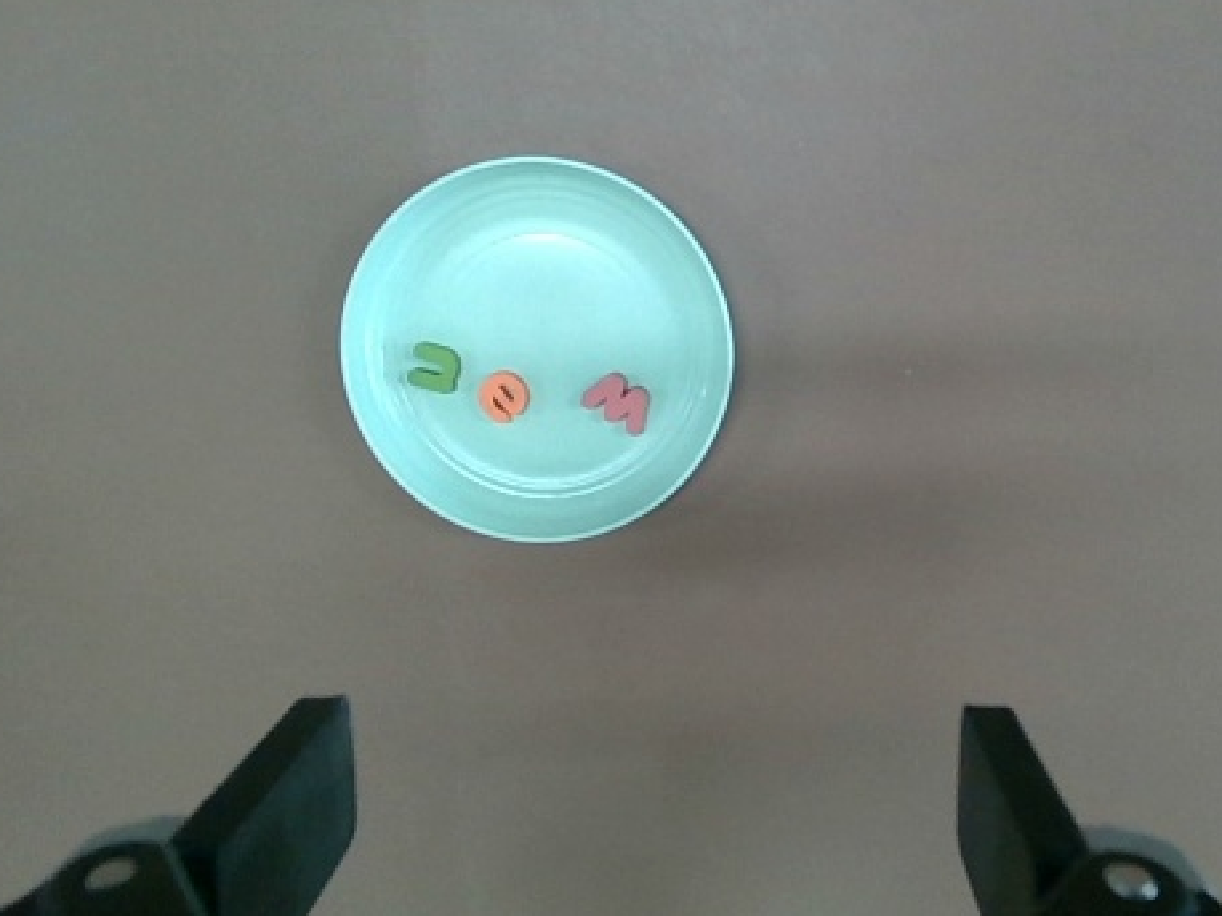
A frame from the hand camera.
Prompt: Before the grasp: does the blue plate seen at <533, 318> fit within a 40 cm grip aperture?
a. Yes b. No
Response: a

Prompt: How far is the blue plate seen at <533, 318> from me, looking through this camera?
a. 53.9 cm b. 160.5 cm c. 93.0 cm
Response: a

